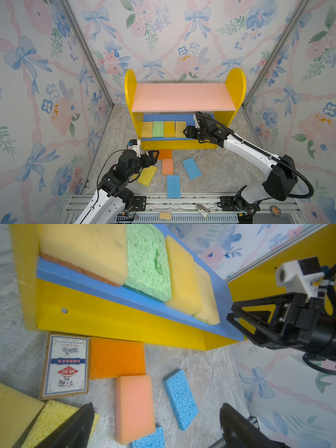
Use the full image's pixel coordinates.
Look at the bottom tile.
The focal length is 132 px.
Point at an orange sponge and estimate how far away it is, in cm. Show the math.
Location: (117, 358)
Endpoints: (90, 358), (145, 355)
Apparent size = sqrt((145 - 90)^2 + (358 - 355)^2) = 55 px
Real size: about 11.4 cm
Distance = focal length * real size / apparent size = 132 * 11.4 / 55 = 27.4 cm
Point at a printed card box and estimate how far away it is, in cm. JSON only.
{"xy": [66, 364], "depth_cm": 20.1}
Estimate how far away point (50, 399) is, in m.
0.179
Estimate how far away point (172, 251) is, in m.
0.207
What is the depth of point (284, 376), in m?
0.598
